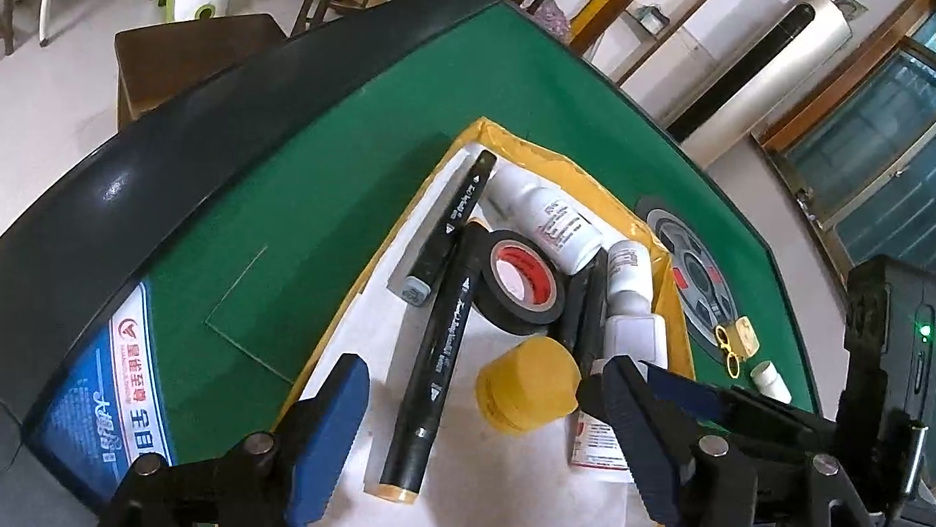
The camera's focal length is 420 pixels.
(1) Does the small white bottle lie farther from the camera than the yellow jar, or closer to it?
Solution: Farther
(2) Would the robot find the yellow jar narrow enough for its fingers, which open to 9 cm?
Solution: Yes
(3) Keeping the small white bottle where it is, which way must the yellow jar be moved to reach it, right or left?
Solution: Right
